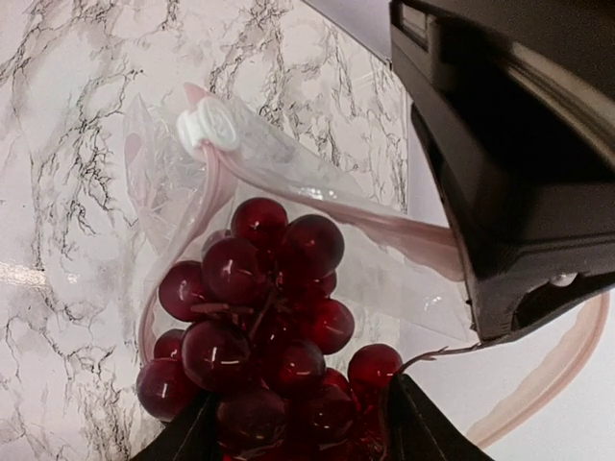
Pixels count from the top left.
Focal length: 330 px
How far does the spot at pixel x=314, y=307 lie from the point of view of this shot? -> About 10.6 cm
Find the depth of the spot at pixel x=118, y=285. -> About 26.4 cm
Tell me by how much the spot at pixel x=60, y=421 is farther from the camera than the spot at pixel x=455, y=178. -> About 16.5 cm
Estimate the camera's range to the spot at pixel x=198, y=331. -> About 8.7 cm
